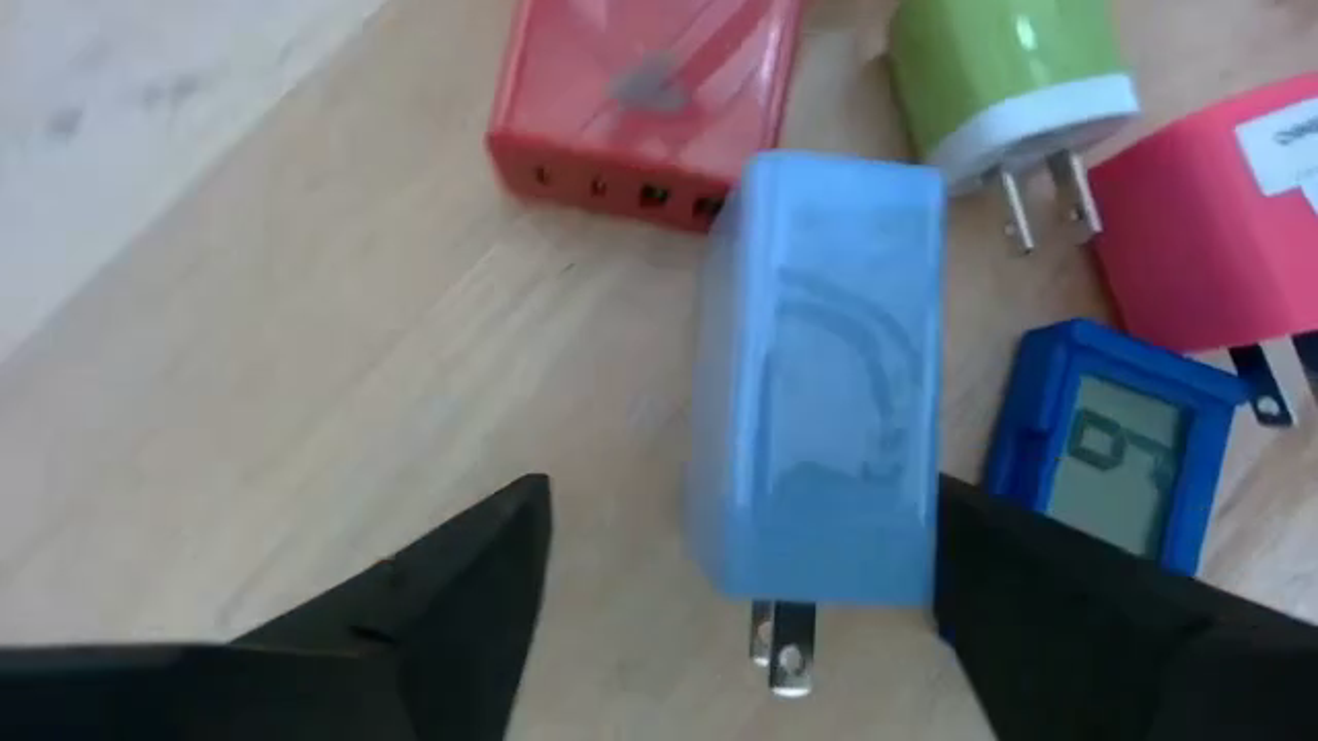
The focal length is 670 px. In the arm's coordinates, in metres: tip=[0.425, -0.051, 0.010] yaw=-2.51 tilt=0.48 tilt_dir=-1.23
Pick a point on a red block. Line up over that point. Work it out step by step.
Red block: at (643, 89)
Going straight down, the gripper lands at: (726, 493)
Error right in the picture ≈ -0.015 m
Error up in the picture ≈ 0.061 m
Picture right, in the arm's axes = (cos(yaw), sin(yaw)) = (cos(-2.51), sin(-2.51)) = (-0.807, -0.590)
Picture up, in the arm's axes = (-sin(yaw), cos(yaw)) = (0.590, -0.807)
Move = error right * picture right + error up * picture up = -0.015 * (-0.807, -0.590) + 0.061 * (0.590, -0.807) = (0.048, -0.040) m
Goal = tip + move = (0.425, -0.051) + (0.048, -0.040) = (0.473, -0.091) m
Length of the move = sqrt(0.048^2 + (-0.040)^2) = 0.062 m
Lined up to begin with (within 0.02 m)? 0.062 >= 0.02, so no
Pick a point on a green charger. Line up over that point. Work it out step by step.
Green charger: at (1014, 81)
Going straight down, the gripper lands at: (726, 493)
Error right in the picture ≈ 0.045 m
Error up in the picture ≈ 0.066 m
Picture right, in the arm's axes = (cos(yaw), sin(yaw)) = (cos(-2.51), sin(-2.51)) = (-0.807, -0.590)
Picture up, in the arm's axes = (-sin(yaw), cos(yaw)) = (0.590, -0.807)
Move = error right * picture right + error up * picture up = 0.045 * (-0.807, -0.590) + 0.066 * (0.590, -0.807) = (0.003, -0.080) m
Goal = tip + move = (0.425, -0.051) + (0.003, -0.080) = (0.428, -0.131) m
Length of the move = sqrt(0.003^2 + (-0.080)^2) = 0.080 m
Lined up to begin with (within 0.02 m)? 0.080 >= 0.02, so no
